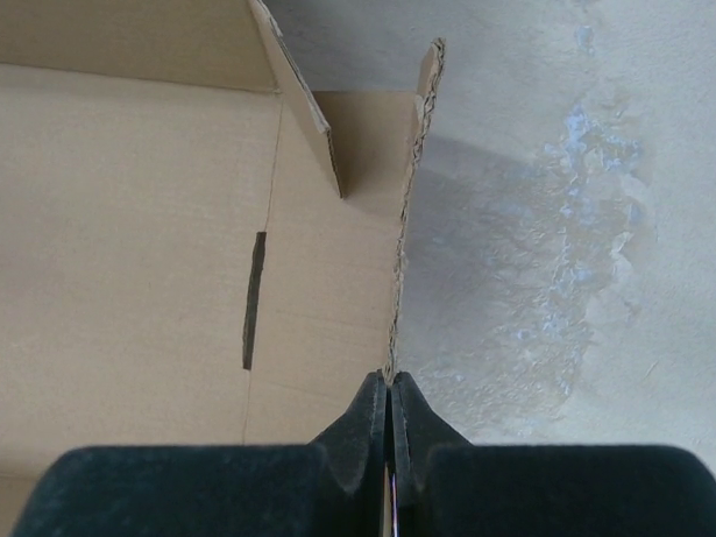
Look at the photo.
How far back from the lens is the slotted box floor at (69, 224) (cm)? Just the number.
24.6
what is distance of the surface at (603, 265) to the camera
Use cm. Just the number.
24.4
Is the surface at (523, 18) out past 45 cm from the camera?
no
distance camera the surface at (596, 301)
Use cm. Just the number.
24.4
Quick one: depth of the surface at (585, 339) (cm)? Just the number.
24.5
